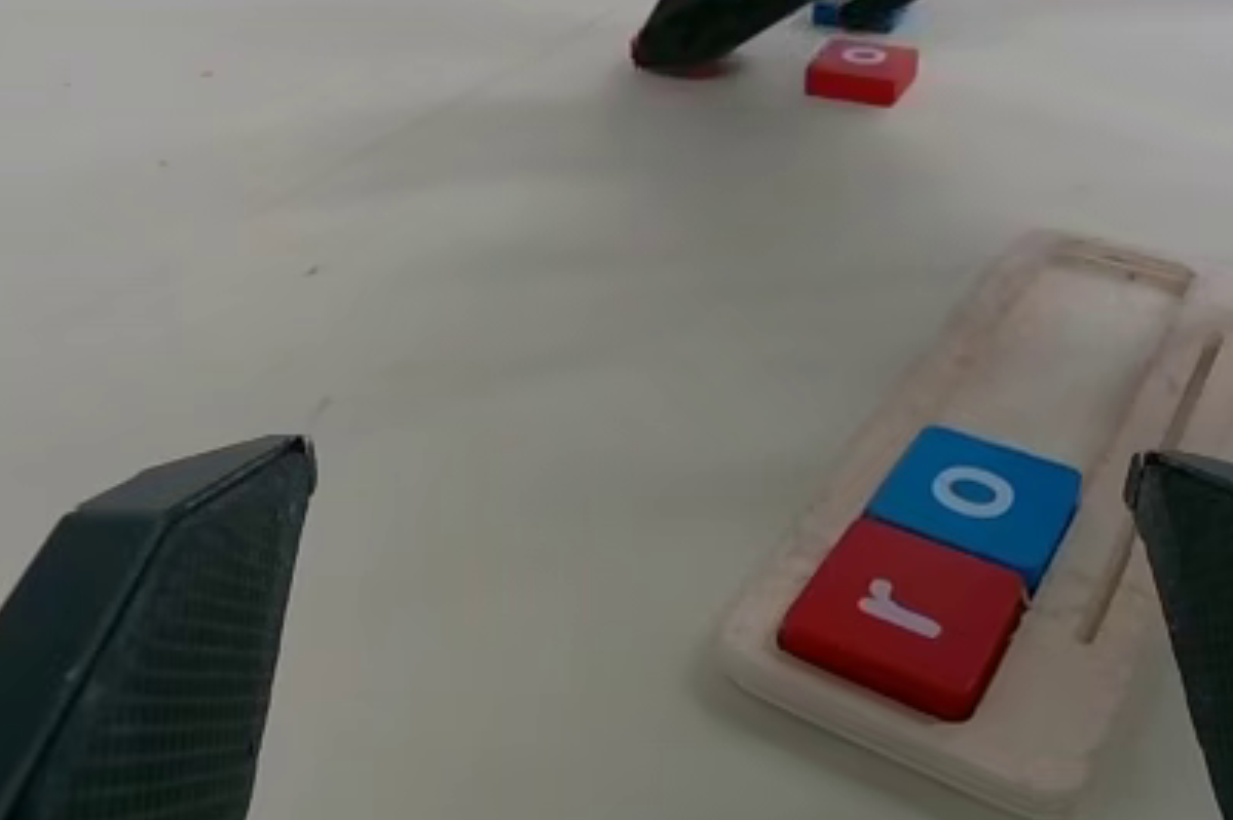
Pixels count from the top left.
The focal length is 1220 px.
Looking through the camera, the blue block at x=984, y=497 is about 8 inches away.
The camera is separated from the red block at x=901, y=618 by 7 inches.
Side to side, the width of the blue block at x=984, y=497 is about 1 inch.
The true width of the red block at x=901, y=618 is 1 inch.
